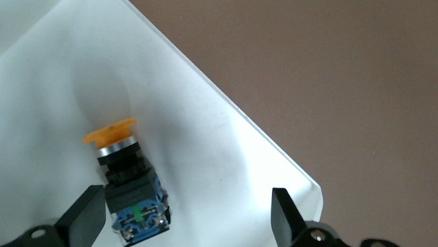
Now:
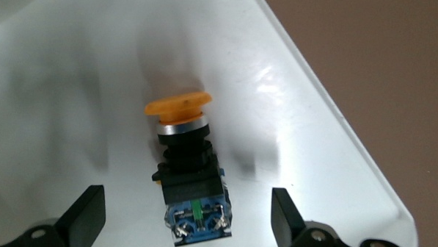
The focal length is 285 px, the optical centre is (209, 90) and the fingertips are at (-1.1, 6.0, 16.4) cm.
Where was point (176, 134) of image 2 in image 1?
[110, 154]
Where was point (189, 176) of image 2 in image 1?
[126, 186]
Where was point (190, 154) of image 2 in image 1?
[123, 168]
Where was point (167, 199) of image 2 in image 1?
[111, 209]
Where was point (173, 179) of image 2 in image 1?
[113, 191]
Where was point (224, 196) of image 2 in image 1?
[157, 197]
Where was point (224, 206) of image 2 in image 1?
[158, 205]
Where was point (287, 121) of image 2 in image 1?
[206, 127]
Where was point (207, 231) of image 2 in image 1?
[148, 230]
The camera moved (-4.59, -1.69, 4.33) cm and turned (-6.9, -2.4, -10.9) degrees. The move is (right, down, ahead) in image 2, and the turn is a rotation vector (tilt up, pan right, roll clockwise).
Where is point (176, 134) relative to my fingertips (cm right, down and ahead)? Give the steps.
Same point in image 1: (110, 154)
Lens distortion: small
Without the rotation = (110, 154) rotated by (6.9, 2.4, 10.9) degrees = (118, 100)
Parallax in x = 118 - 176 = -58 px
Pixels from centre = 118 - 209 = -91 px
Depth = (focal length * move right - pixels from centre * move ahead) / parallax = (285 * (-4.59) - (-91) * 4.33) / (-58) = (-1308.15 - (-394.03)) / (-58) = -914.12 / (-58) = 15.8 cm
Right of the camera = (x - centre x) * depth / focal length = (176 - 209) * 15.8 / 285 = -1.8 cm
Down from the camera = (y - centre y) * depth / focal length = (134 - 90) * 15.8 / 285 = 2.4 cm
From the fingertips = (right, down, depth) - fingertips = (-1.8, 2.4, 15.8) - (-1.1, 6.0, 16.4) = (-0.7, -3.6, -0.6) cm
Would the fingertips close on that exact spot? no
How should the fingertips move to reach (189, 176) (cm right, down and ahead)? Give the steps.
Same point in image 1: (126, 186)
Lens distortion: small
Without the rotation = (126, 186) rotated by (6.9, 2.4, 10.9) degrees = (128, 133)
Parallax in x = 128 - 189 = -61 px
Pixels from centre = 128 - 209 = -81 px
Depth = (focal length * move right - pixels from centre * move ahead) / parallax = (285 * (-4.59) - (-81) * 4.33) / (-61) = (-1308.15 - (-350.73)) / (-61) = -957.42 / (-61) = 15.7 cm
Right of the camera = (x - centre x) * depth / focal length = (189 - 209) * 15.7 / 285 = -1.1 cm
Down from the camera = (y - centre y) * depth / focal length = (176 - 90) * 15.7 / 285 = 4.7 cm
From the fingertips = (right, down, depth) - fingertips = (-1.1, 4.7, 15.7) - (-1.1, 6.0, 16.4) = (0.0, -1.3, -0.7) cm
Would the fingertips close on that exact spot? maybe
